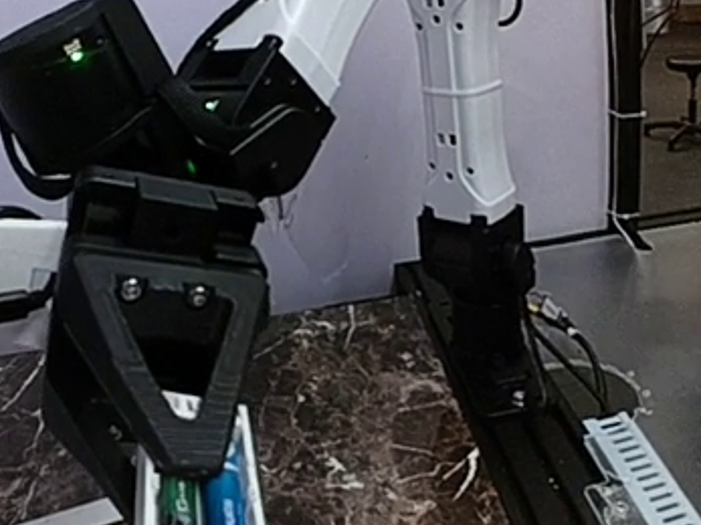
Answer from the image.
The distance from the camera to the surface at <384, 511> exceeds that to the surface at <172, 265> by 256 mm.
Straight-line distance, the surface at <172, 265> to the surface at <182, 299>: 12 mm.
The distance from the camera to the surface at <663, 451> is 478 mm.
